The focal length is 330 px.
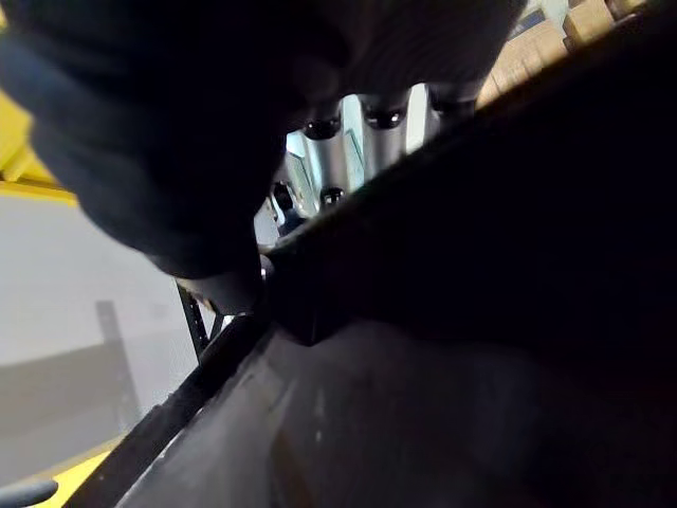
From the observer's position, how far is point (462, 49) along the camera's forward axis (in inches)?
2.92

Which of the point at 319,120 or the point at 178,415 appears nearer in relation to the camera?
the point at 319,120

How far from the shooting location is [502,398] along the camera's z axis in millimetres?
65

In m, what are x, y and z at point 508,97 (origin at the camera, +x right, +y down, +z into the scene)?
(0.039, -0.036, 0.070)

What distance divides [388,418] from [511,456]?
2.8 cm

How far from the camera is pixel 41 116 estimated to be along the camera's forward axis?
0.043 metres

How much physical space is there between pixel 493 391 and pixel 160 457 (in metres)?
0.145

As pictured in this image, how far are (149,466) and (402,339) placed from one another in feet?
0.431

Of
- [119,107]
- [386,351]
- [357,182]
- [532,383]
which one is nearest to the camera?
[119,107]

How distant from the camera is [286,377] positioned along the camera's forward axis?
4.44 inches

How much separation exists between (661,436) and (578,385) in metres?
0.012

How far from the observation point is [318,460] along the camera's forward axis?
9.6 cm

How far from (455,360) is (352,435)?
35mm

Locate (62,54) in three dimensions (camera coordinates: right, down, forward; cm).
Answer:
(-3.0, -2.5, 3.8)

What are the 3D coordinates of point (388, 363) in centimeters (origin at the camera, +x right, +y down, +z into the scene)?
(1.7, 2.4, 8.7)

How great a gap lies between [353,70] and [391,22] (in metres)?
0.011

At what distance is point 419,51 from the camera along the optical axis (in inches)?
2.89

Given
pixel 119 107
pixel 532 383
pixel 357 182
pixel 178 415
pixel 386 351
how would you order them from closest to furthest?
pixel 119 107 → pixel 532 383 → pixel 386 351 → pixel 357 182 → pixel 178 415

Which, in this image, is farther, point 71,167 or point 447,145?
point 447,145

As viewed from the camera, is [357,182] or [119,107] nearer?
[119,107]

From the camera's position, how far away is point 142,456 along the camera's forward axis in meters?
0.144

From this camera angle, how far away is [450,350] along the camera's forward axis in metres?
0.075

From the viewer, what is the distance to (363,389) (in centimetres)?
9.1
